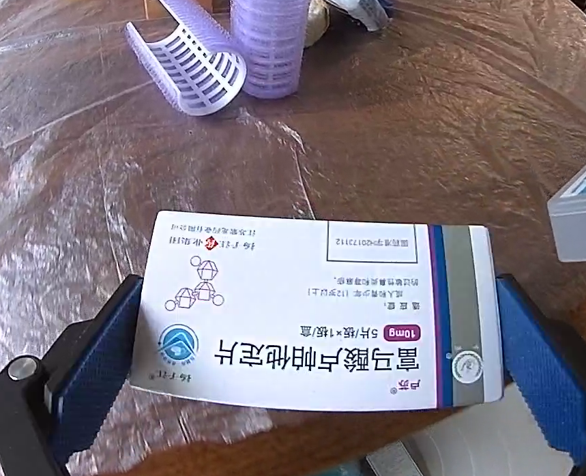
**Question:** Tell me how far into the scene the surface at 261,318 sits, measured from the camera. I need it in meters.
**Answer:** 0.100 meters.

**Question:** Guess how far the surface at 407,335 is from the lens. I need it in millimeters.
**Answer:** 98 millimeters.

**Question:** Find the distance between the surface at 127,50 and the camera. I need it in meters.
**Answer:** 0.214 meters.

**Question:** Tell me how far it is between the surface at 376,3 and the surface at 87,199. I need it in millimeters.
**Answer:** 187 millimeters.

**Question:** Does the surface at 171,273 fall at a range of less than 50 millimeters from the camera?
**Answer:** No.

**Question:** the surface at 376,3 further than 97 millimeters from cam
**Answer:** Yes.

